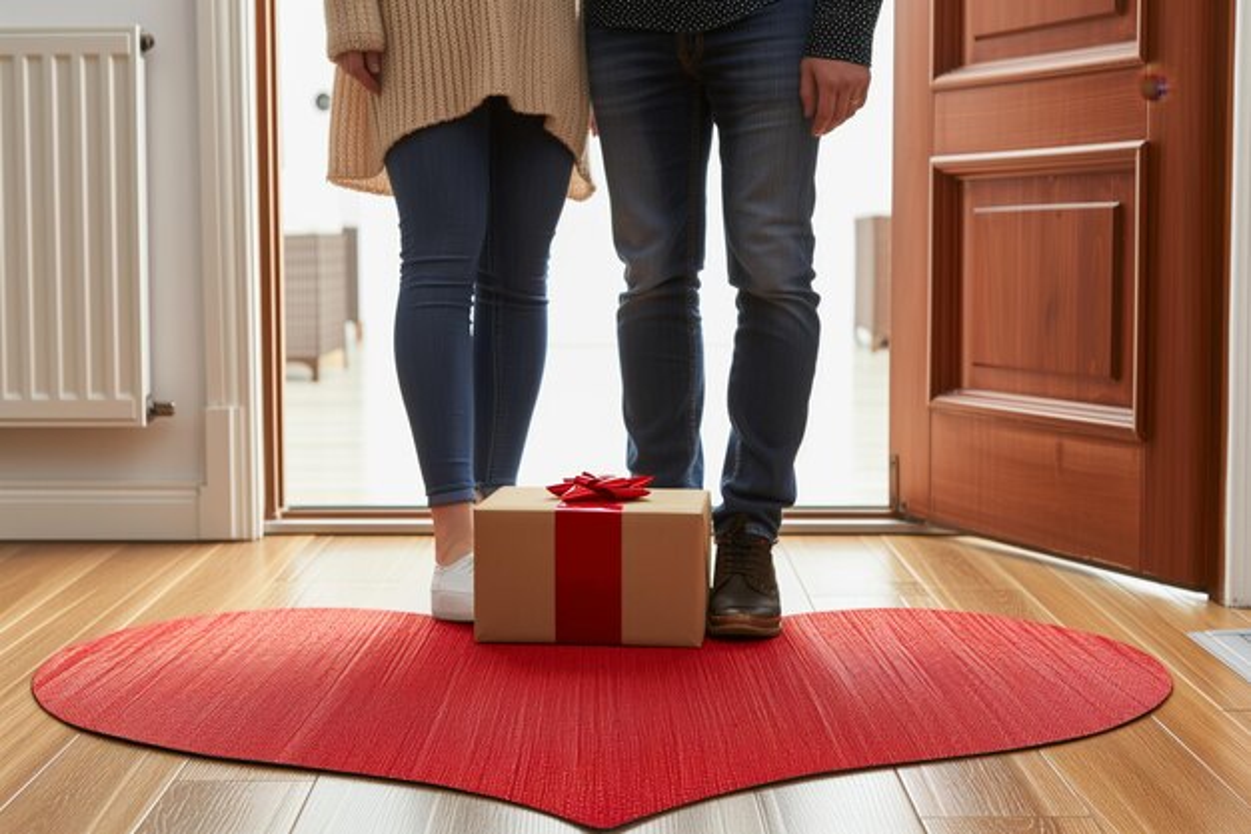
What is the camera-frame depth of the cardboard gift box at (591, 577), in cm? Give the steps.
Opposite edges: (474, 566), (709, 566)
Real size across the line of sight ≈ 26.2 cm
Size in pixels = 709 - 474 = 235 px
Focal length ≈ 1700 px
Depth = focal length × real size / size in pixels = 1700 × 26.2 / 235 = 189.5 cm
